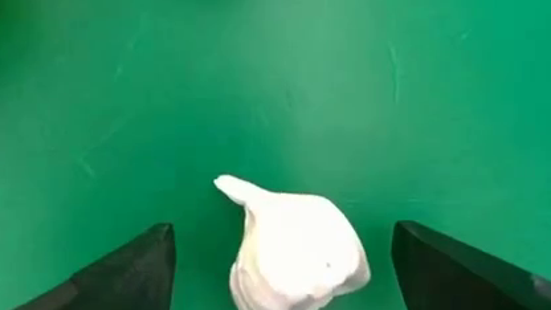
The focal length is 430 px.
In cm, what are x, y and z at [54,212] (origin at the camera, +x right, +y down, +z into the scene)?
(-6.5, 1.7, 12.0)

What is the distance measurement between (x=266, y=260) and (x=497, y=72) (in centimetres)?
8.9

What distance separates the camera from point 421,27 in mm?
133

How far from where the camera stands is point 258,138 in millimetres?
127

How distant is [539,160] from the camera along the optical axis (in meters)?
0.137

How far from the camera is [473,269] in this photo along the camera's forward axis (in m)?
0.080

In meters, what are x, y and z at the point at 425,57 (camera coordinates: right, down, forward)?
(0.044, -0.029, 0.133)

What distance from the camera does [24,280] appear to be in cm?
11.9

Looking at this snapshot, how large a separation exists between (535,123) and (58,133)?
5.58 inches

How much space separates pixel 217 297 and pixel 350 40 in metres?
0.085

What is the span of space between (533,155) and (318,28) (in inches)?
2.96

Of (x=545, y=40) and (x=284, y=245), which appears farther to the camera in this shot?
(x=545, y=40)

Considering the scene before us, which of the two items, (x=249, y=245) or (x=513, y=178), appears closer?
(x=249, y=245)

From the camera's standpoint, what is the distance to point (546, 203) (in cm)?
13.7

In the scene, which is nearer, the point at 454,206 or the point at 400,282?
the point at 400,282

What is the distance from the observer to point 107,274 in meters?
0.073

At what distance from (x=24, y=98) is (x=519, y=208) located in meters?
0.151

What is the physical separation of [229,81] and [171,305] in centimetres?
6.8

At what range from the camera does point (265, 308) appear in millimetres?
111

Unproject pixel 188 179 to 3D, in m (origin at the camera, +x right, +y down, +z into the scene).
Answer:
(-0.026, 0.007, 0.125)

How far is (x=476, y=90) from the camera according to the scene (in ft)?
0.441
